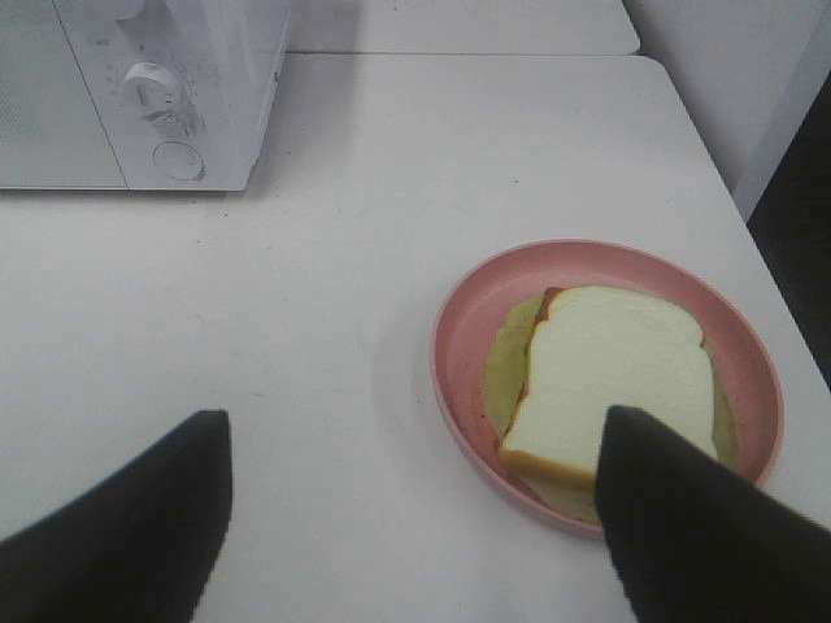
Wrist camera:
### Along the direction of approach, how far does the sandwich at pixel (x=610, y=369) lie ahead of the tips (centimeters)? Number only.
22.4

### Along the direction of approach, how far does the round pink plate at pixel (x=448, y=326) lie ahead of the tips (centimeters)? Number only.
28.2

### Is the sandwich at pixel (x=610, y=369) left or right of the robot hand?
right

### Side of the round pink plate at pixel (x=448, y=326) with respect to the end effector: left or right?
right

